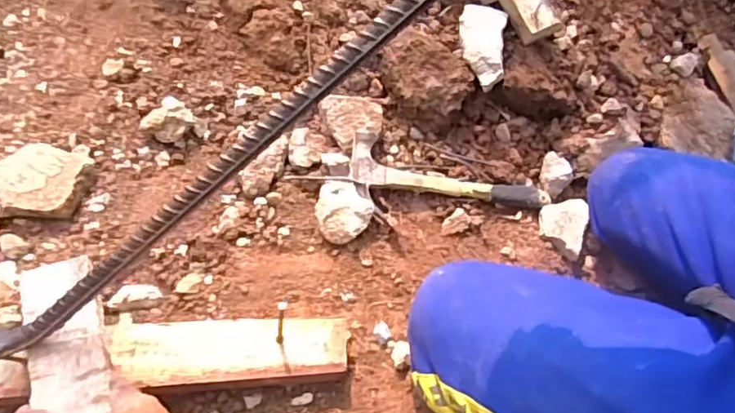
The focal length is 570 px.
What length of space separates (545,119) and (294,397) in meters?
0.52

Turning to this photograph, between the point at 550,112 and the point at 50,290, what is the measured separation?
648mm

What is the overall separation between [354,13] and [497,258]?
388mm

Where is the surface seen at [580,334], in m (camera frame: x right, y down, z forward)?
(0.179, 0.107, 0.473)

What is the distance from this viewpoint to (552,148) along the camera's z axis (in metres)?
0.81

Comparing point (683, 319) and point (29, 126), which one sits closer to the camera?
point (683, 319)

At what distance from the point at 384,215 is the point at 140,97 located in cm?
34.2

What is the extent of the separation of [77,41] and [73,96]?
103mm

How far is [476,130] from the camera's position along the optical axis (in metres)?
0.80

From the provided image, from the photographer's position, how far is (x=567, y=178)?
78.4 centimetres

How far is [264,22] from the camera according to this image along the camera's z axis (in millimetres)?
775

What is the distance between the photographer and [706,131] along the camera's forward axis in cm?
85.0

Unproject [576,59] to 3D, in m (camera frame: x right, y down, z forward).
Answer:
(0.313, -0.219, 0.819)

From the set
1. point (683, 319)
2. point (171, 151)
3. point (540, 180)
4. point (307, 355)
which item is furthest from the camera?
point (540, 180)

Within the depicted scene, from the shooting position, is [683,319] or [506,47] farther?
[506,47]

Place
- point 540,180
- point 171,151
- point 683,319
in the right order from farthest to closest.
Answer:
1. point 540,180
2. point 171,151
3. point 683,319

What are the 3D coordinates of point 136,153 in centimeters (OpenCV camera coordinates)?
(-27.4, -6.6, 72.1)

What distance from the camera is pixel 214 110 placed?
757 mm

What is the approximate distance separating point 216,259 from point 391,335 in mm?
212

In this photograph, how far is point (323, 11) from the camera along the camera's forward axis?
2.587 feet

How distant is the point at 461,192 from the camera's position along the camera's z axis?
74.8 cm

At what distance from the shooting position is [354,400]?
602 millimetres

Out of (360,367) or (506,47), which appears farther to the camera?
(506,47)
